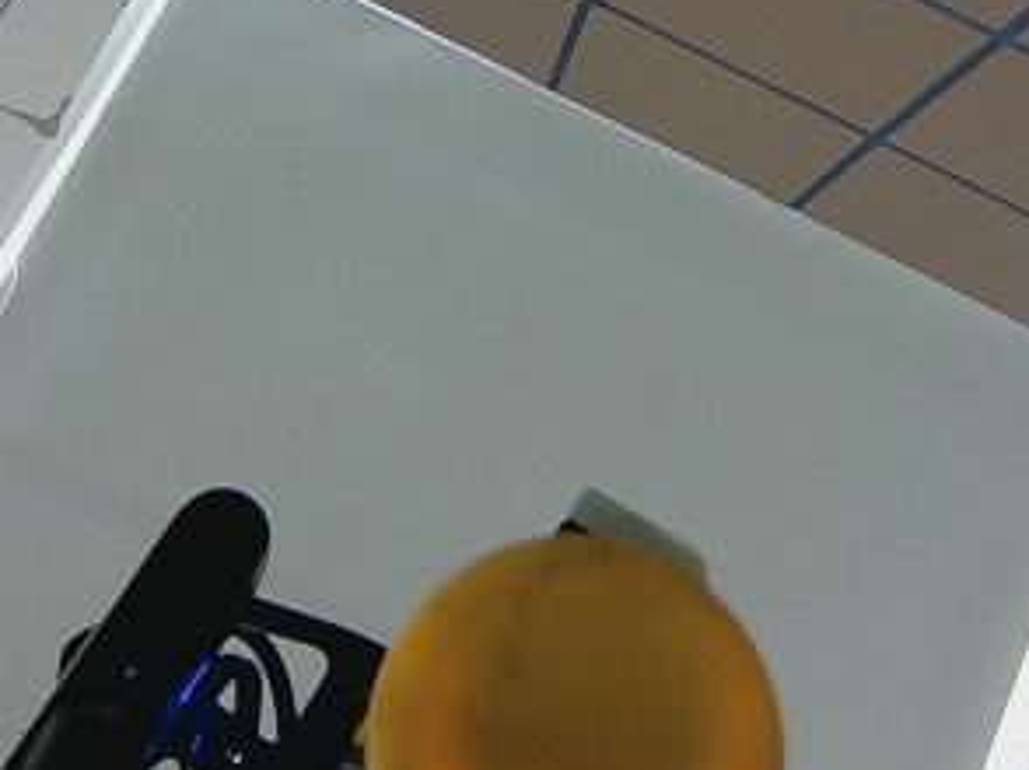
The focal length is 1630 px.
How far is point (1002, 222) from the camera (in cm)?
126.3
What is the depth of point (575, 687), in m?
0.205
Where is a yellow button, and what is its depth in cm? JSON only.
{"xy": [579, 726], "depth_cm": 20.1}
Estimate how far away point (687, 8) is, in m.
1.162
